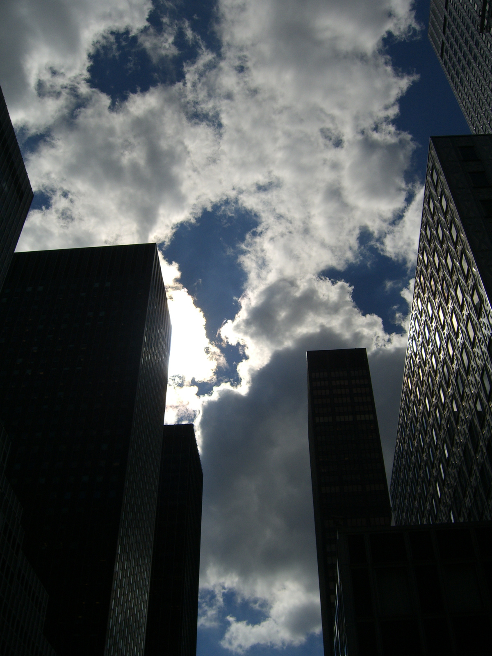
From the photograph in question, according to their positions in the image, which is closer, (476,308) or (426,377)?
(476,308)

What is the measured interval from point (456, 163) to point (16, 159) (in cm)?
5858

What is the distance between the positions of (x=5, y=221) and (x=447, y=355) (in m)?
60.2

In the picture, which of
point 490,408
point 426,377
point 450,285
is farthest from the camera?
point 426,377

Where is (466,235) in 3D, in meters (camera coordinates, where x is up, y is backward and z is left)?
(9.91, -55.00, -23.62)

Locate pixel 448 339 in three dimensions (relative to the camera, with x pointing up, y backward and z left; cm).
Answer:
(-146, -6425, -2539)

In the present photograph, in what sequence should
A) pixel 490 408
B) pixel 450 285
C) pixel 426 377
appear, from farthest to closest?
pixel 426 377, pixel 450 285, pixel 490 408

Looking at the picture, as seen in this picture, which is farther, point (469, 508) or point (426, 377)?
point (426, 377)

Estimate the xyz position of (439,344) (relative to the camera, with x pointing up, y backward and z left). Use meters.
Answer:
(-2.23, -68.81, -25.92)

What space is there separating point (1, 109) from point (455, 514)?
3090 inches

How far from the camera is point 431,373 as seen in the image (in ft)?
242

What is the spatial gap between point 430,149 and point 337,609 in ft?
180

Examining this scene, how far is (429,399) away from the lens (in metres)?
75.7

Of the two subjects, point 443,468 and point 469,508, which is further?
point 443,468

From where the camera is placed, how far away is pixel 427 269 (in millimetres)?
71500

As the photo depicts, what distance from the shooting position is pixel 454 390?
63.0 metres

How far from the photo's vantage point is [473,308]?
54.0 meters

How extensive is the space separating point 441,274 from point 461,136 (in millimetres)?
17684

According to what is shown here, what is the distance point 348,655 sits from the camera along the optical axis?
39.4 meters

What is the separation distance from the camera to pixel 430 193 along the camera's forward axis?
6694 centimetres

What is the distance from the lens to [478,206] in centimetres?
5719

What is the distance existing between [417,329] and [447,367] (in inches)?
592

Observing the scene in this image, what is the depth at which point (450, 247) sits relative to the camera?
60688 mm
